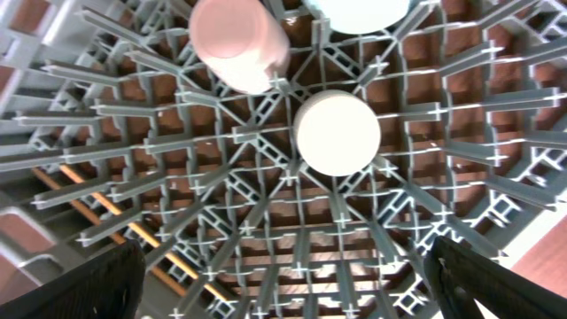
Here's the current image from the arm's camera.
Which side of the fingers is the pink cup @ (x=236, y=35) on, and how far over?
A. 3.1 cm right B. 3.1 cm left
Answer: B
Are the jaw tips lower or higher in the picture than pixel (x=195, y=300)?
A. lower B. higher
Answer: B
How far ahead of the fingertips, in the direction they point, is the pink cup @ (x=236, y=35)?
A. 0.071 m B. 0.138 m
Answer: B
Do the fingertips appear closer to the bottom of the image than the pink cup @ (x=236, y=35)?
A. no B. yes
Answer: B
